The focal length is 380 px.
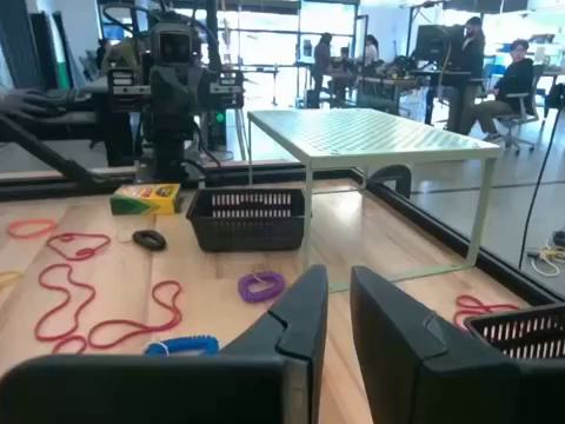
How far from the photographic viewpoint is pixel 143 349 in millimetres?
336

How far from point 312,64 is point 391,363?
413.9cm

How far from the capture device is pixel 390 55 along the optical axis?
13.064 feet

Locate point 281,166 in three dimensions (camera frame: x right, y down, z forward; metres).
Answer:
(0.000, -0.097, 0.818)

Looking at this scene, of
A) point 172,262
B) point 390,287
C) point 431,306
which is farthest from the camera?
point 172,262

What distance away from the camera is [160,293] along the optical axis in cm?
41.4

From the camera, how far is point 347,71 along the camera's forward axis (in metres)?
3.998

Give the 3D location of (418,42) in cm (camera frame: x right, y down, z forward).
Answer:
(141.5, -175.5, 386.7)

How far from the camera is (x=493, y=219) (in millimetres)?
2742

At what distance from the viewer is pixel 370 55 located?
3.980m

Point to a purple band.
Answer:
[261, 284]

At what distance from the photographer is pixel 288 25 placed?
12.267 feet

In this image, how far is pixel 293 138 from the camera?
1.418ft

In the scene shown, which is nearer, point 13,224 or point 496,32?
point 13,224

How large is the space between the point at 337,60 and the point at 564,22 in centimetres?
230.3

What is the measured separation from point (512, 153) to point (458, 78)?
4.267ft

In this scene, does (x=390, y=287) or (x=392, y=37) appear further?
(x=392, y=37)

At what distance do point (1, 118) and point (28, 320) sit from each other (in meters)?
0.407
